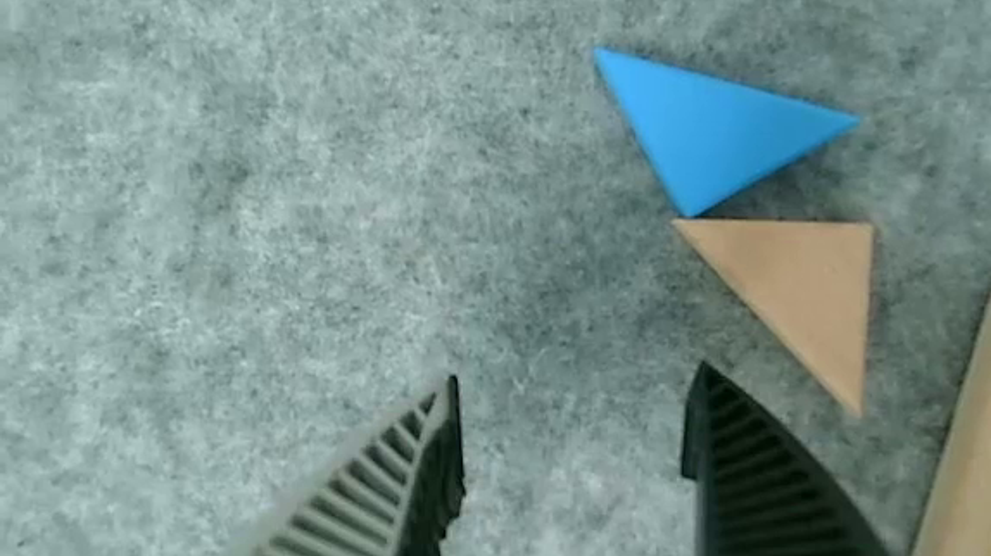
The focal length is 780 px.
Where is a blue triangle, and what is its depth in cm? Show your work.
Location: (715, 135)
Endpoints: (691, 216), (727, 81)
Size in pixels = sqrt((727 - 691)**2 + (216 - 81)**2) = 140 px
True size ~ 2.4 cm
Depth = focal length * true size / size in pixels = 780 * 2.4 / 140 = 13.4 cm
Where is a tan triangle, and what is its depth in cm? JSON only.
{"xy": [800, 273], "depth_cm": 13.6}
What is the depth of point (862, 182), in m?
0.144
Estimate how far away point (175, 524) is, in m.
0.152
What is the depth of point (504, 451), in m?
0.149
